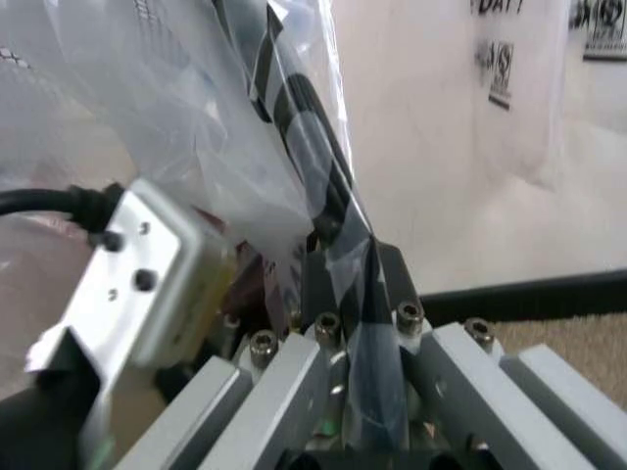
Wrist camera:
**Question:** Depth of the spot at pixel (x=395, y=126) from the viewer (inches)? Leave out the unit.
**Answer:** 15.9

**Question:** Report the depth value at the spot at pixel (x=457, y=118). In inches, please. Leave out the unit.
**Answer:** 14.8

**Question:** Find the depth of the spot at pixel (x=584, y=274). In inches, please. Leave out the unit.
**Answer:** 15.7

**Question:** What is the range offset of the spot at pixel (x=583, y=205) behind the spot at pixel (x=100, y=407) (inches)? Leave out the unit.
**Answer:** 10.7

